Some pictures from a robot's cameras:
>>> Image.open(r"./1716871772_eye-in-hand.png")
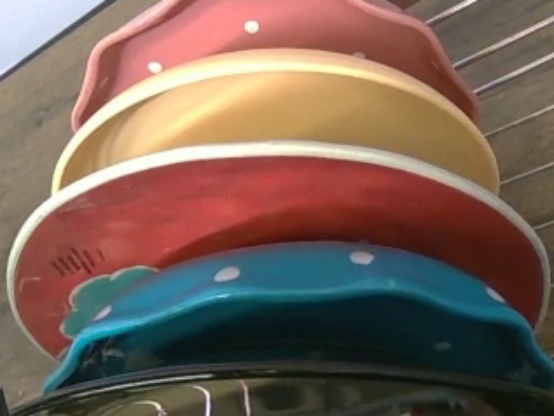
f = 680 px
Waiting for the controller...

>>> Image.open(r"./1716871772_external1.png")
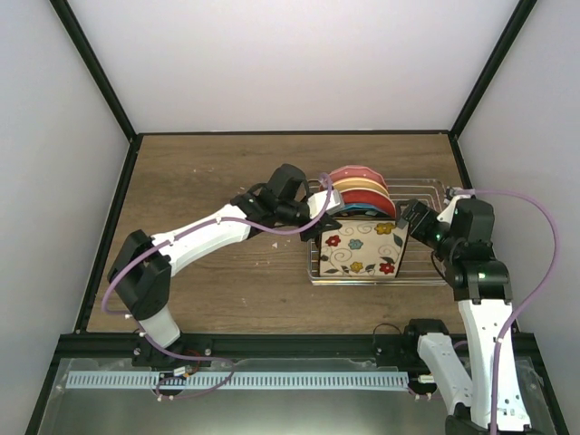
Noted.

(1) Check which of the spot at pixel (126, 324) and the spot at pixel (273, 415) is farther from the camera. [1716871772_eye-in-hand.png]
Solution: spot at pixel (126, 324)
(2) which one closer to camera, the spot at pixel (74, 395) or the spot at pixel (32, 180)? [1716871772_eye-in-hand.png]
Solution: spot at pixel (74, 395)
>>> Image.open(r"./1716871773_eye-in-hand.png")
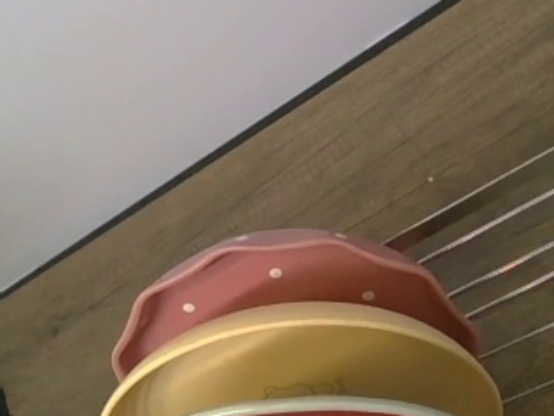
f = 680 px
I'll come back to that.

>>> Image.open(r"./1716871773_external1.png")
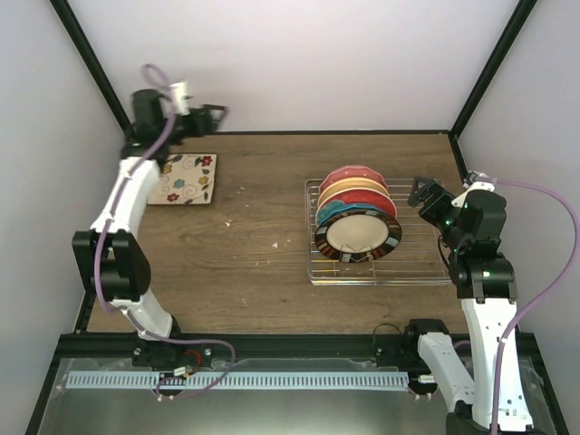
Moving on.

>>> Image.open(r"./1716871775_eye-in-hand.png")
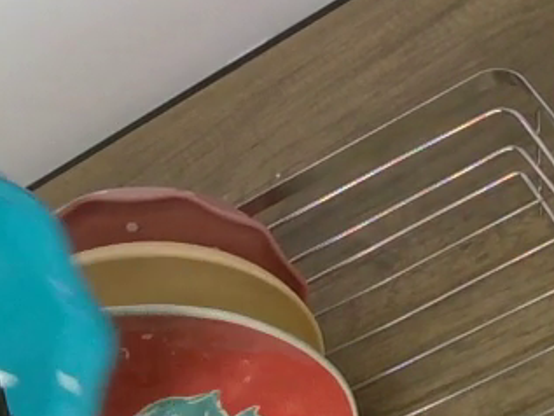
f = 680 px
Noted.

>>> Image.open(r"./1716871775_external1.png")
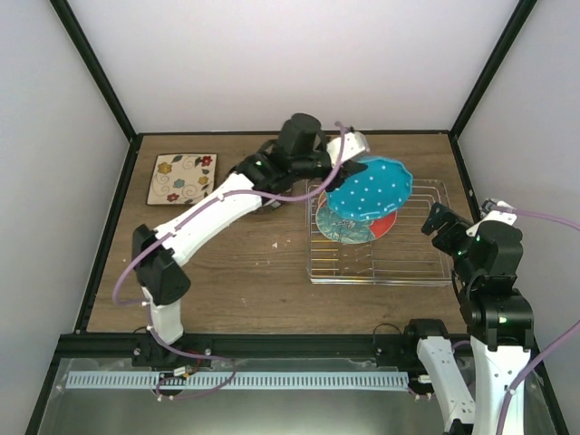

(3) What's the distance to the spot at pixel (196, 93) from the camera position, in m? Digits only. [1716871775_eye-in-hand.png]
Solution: 0.710
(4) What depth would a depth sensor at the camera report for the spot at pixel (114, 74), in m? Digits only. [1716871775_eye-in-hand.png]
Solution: 0.713
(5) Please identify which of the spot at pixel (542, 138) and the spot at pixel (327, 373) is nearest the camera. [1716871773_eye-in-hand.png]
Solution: spot at pixel (327, 373)
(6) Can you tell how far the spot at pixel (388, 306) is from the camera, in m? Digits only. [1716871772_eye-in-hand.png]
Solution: 0.208
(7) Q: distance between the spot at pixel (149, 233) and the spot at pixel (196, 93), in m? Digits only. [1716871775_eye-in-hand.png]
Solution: 0.352
